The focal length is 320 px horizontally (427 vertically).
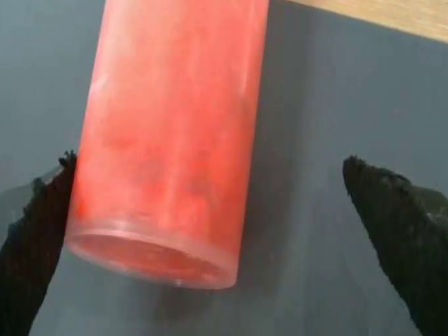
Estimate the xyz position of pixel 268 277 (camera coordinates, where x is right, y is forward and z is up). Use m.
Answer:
(0.016, 0.120, -0.030)

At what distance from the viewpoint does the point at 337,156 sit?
0.14m

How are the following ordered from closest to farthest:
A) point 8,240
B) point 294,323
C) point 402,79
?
point 8,240 → point 294,323 → point 402,79

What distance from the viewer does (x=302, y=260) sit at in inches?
4.78

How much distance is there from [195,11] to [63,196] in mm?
66

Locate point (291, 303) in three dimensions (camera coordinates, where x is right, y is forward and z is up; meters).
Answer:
(0.023, 0.116, -0.036)

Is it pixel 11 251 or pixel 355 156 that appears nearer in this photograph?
pixel 11 251

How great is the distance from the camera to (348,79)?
148 millimetres

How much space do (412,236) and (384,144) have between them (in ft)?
0.16

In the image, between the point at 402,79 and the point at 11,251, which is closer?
the point at 11,251

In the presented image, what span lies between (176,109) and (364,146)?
8.1 centimetres

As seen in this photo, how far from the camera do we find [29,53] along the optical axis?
0.558 ft

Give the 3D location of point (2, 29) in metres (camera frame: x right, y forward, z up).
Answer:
(-0.135, 0.180, 0.064)

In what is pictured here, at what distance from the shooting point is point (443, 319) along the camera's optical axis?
0.280 feet

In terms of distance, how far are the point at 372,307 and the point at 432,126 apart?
6.3 centimetres

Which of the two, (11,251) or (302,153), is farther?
(302,153)

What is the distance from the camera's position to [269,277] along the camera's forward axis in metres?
0.12

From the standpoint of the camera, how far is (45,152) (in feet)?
0.47

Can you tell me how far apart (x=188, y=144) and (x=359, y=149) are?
7.5 cm

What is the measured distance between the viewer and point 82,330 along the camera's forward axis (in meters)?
0.12

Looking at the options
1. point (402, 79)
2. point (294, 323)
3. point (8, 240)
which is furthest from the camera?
point (402, 79)

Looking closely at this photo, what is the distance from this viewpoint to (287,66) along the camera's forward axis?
153 mm
